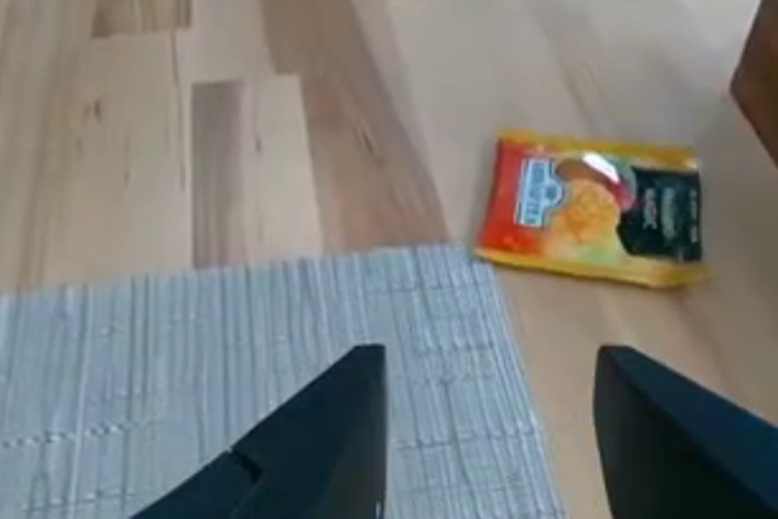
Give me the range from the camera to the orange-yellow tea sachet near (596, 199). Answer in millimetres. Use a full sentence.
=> From where the picture was taken, the orange-yellow tea sachet near (596, 199) is about 300 millimetres away.
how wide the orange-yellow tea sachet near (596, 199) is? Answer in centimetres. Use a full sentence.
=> The estimated width of the orange-yellow tea sachet near (596, 199) is 7.5 centimetres.
